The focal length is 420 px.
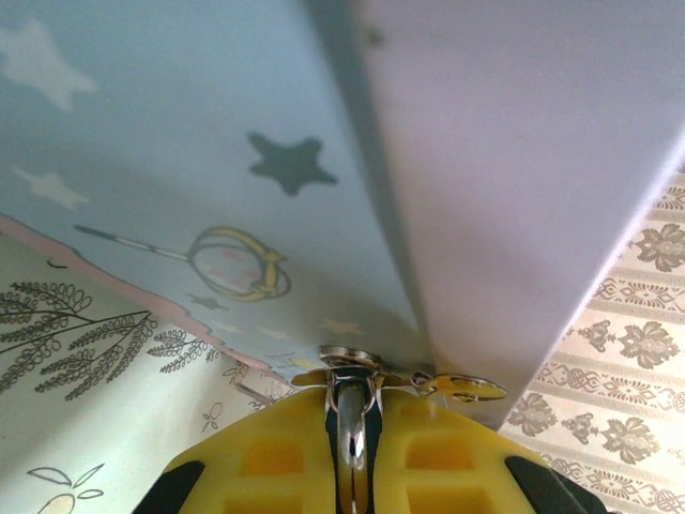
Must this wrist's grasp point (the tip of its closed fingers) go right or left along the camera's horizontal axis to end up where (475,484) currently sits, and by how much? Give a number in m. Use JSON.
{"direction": "right", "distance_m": 0.016}

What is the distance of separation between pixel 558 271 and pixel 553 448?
0.706 m

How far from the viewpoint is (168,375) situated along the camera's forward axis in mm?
112

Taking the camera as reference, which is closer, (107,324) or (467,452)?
(467,452)

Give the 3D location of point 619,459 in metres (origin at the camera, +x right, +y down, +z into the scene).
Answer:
(0.398, 0.295, 0.601)

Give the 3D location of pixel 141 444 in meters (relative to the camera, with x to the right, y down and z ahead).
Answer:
(-0.053, 0.049, 0.107)

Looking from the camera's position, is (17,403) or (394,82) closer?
(394,82)

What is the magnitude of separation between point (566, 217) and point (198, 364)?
10.9 centimetres

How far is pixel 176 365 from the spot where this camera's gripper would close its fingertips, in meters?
0.053

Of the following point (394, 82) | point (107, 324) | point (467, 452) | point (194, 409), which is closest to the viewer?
point (394, 82)

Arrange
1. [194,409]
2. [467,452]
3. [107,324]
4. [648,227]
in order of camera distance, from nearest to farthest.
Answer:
1. [467,452]
2. [107,324]
3. [194,409]
4. [648,227]

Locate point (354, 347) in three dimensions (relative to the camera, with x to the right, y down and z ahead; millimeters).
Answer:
(2, 18, 82)

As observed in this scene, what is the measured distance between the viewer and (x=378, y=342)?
0.259 ft

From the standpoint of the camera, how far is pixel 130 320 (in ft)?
0.320

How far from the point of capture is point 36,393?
3.13 inches

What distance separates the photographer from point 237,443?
69 millimetres

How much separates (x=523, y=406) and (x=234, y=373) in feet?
2.046

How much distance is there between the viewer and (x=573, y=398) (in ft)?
2.042

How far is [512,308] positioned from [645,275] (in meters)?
0.667

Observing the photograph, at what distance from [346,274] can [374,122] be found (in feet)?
0.087

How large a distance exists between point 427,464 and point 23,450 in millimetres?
76

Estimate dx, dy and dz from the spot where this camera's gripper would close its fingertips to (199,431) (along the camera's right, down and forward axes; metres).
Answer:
(-0.047, 0.020, 0.035)

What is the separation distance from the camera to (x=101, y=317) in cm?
9.0

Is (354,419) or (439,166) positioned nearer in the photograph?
(439,166)

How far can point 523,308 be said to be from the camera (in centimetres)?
6.4

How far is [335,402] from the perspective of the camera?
0.256 feet

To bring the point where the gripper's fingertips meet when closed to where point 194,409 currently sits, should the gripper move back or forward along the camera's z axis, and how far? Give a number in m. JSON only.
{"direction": "forward", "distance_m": 0.031}
